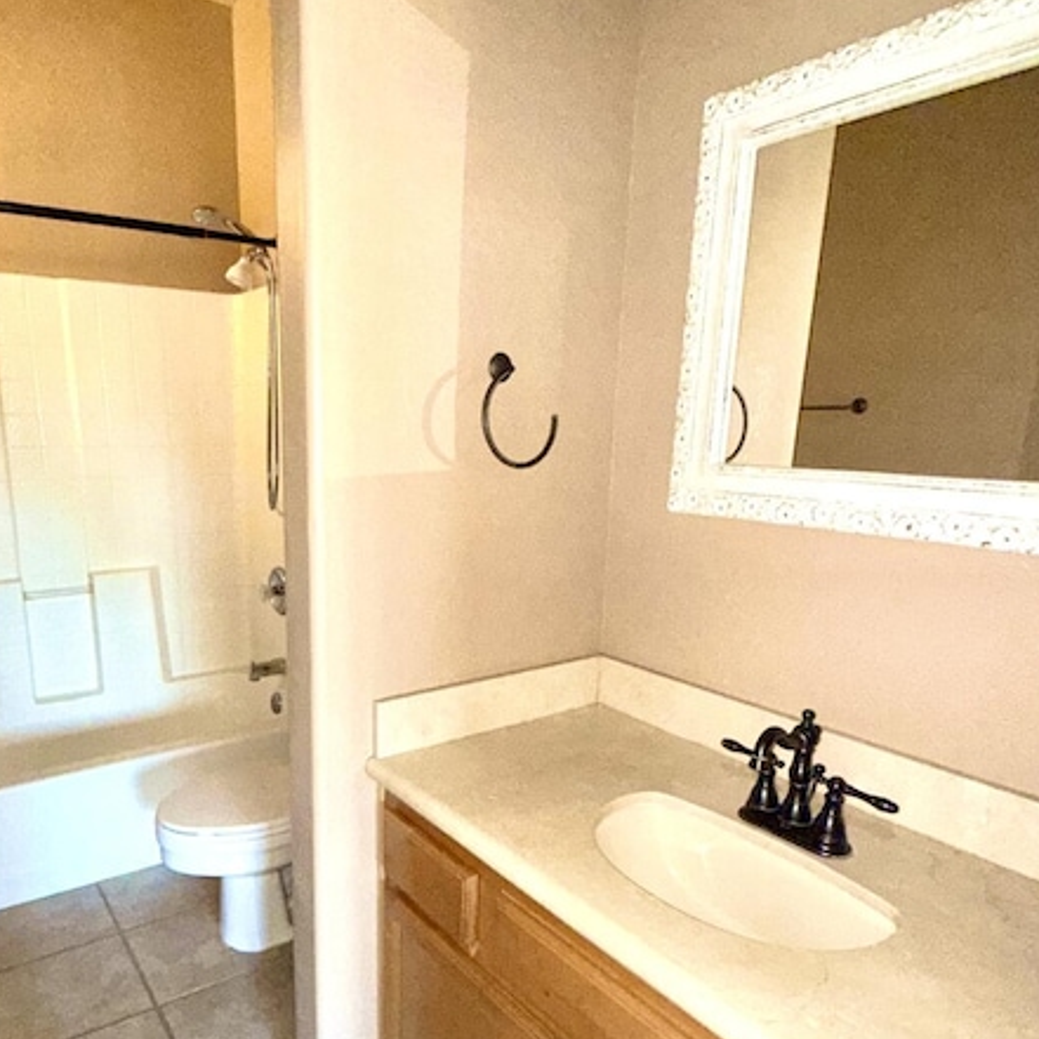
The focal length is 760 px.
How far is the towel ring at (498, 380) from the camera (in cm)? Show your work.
Endpoints: (486, 365), (553, 449)
Actual size ≈ 19.1 cm
Size in pixels = √((553 − 486)² + (449 − 365)²) = 107 px
Distance = focal length × actual size ÷ size in pixels = 760 × 19.1 ÷ 107 = 135.7 cm
